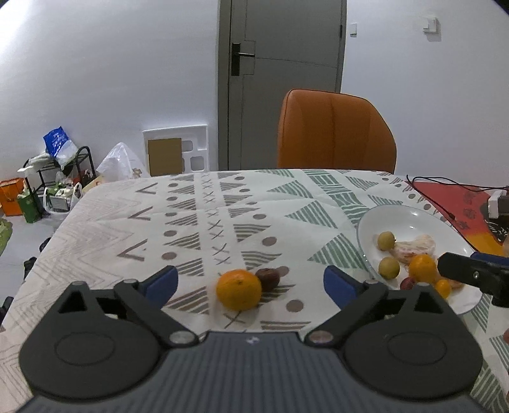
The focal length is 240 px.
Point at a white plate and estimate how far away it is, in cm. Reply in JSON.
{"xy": [407, 222], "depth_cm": 31.2}
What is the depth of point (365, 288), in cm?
9.4
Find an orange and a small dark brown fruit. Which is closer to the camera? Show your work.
Orange: pixel (237, 288), depth ≈ 20.7 cm
Small dark brown fruit: pixel (269, 277), depth ≈ 23.5 cm
Comparison: 20.7 < 23.5
Answer: orange
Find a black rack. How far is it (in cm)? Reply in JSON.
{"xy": [83, 152], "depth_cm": 141.2}
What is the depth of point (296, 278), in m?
0.25
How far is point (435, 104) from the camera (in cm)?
73.8
